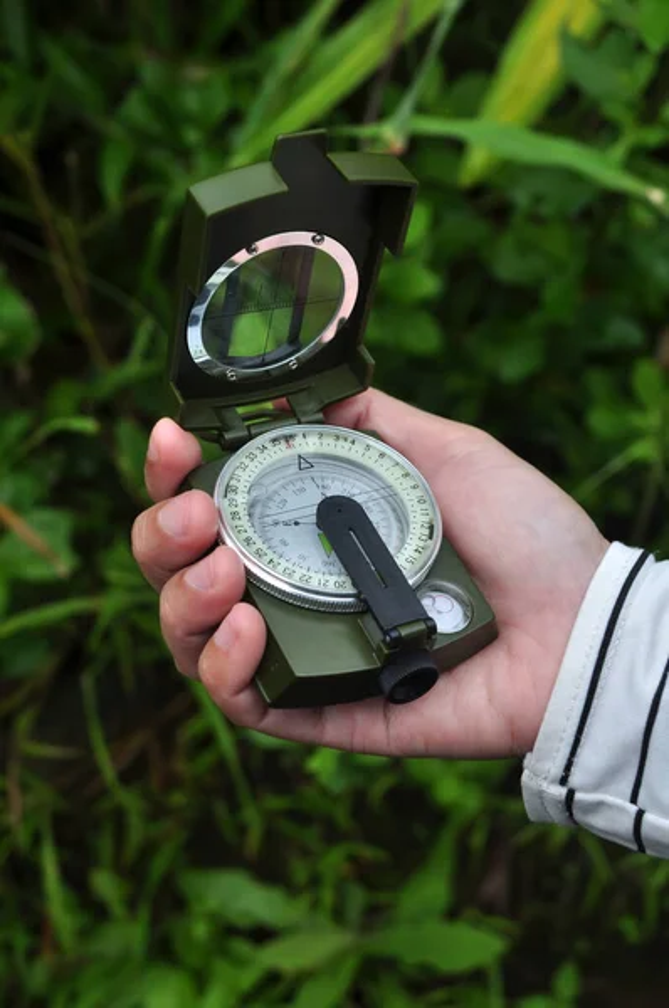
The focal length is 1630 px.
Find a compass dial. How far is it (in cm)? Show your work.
Position in the image: (294, 496)
Edge pixels: (217, 503), (439, 518)
Span in the image = √((439 - 217)² + (518 - 503)²) = 223 px
Physical span ≈ 5.3 cm
Distance = focal length × physical span / span in the image = 1630 × 5.3 / 223 = 38.7 cm
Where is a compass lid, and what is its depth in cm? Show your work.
Position in the image: (281, 283)
Edge pixels: (207, 437), (352, 152)
Span in the image = √((352 - 207)² + (437 - 152)²) = 320 px
Physical span ≈ 7.4 cm
Distance = focal length × physical span / span in the image = 1630 × 7.4 / 320 = 37.7 cm
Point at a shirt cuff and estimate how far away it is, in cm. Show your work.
Position in the image: (585, 701)
Edge pixels: (562, 822), (622, 546)
Span in the image = √((622 - 562)² + (822 - 546)²) = 282 px
Physical span ≈ 6.5 cm
Distance = focal length × physical span / span in the image = 1630 × 6.5 / 282 = 37.6 cm
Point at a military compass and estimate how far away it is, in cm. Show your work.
Position in the image: (281, 444)
Edge pixels: (276, 141), (367, 696)
Span in the image = √((367 - 276)² + (696 - 141)²) = 562 px
Physical span ≈ 13.0 cm
Distance = focal length × physical span / span in the image = 1630 × 13.0 / 562 = 37.7 cm
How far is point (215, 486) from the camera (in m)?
0.38
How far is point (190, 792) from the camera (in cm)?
51.8
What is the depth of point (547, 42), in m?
0.47
